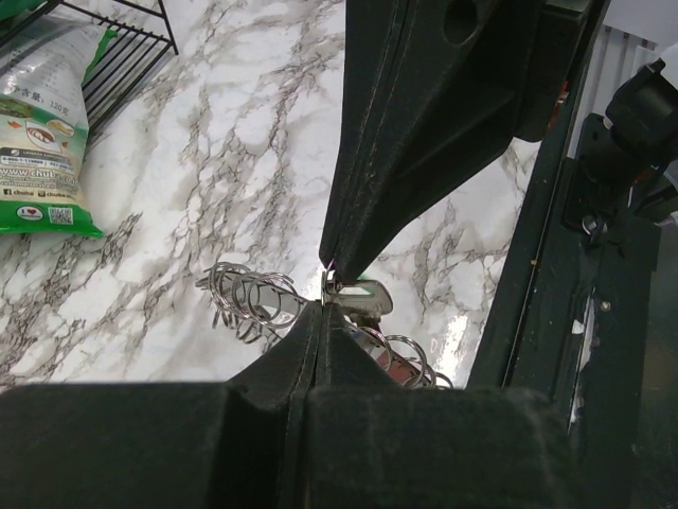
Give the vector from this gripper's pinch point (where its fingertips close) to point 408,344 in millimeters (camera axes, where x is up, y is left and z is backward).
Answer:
(-63, -71, -255)

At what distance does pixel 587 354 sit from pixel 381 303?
35.4 centimetres

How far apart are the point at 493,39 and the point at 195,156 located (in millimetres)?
425

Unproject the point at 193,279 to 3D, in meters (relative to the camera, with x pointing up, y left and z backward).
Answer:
(-0.020, 0.148, -0.414)

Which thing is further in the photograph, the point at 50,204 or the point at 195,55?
the point at 195,55

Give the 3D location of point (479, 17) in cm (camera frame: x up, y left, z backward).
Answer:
(5.4, -3.1, -9.2)

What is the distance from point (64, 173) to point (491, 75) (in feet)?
1.307

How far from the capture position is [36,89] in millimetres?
385

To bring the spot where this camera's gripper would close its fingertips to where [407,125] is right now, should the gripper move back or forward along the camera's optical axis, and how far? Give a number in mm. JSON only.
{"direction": "back", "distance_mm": 41}

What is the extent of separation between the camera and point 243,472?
44mm

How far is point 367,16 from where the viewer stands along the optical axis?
107 millimetres

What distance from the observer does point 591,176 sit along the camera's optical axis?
509mm

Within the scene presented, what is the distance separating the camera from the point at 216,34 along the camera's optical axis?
0.575 metres

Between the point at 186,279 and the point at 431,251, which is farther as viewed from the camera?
the point at 431,251

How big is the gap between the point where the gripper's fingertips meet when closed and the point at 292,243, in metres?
0.299

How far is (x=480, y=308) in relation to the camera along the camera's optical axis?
42.9 cm

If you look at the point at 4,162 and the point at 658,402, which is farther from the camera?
the point at 658,402

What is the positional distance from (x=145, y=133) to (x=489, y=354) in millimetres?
458

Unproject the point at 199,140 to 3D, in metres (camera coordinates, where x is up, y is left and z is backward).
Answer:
(0.141, 0.169, -0.491)

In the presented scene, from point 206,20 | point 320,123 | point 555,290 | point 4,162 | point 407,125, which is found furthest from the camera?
point 206,20

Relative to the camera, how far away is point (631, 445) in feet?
1.248

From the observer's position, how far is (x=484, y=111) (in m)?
0.127

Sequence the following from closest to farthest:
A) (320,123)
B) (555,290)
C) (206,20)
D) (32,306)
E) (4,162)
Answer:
(4,162) < (32,306) < (555,290) < (320,123) < (206,20)

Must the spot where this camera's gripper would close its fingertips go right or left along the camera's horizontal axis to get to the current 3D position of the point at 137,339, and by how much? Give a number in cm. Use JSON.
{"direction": "left", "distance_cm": 18.4}

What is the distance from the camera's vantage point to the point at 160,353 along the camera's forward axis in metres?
0.380

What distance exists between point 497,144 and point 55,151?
0.401 m

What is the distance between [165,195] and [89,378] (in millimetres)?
199
